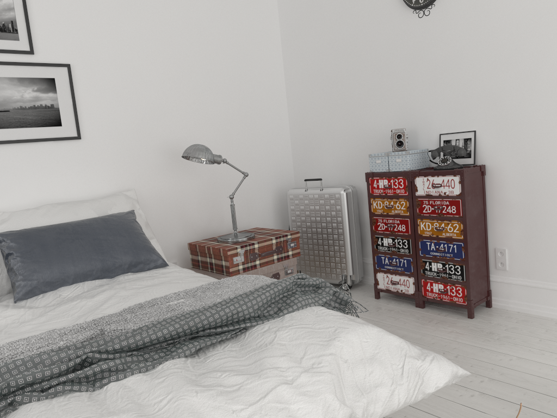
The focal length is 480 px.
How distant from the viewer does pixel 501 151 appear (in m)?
2.98

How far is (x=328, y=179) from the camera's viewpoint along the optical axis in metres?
4.13

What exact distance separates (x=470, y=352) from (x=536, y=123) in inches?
54.0

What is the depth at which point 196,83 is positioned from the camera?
3760 mm

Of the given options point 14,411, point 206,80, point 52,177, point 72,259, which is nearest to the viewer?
point 14,411

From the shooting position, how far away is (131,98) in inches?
135

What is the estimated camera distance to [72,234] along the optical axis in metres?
2.66

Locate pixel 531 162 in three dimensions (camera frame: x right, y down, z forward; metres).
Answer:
(1.50, -0.28, 2.86)

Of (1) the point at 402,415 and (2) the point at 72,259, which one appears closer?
(1) the point at 402,415

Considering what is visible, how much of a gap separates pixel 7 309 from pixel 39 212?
76 centimetres

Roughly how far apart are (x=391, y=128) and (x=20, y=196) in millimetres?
2554

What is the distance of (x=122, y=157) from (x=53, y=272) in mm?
1163

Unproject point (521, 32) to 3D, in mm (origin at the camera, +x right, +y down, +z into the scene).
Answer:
(1407, -1017, 2789)

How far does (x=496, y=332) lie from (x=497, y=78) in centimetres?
151

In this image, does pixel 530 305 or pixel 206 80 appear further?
pixel 206 80

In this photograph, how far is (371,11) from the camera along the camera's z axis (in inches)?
139

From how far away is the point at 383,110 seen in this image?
11.8 ft

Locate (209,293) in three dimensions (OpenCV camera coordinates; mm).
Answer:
(-308, 375, 2141)

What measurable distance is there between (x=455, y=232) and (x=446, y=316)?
0.55 metres

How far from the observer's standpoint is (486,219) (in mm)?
3083

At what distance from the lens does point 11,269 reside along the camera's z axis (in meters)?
2.45

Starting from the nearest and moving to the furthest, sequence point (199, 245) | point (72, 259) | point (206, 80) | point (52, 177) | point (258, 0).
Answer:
point (72, 259) → point (52, 177) → point (199, 245) → point (206, 80) → point (258, 0)
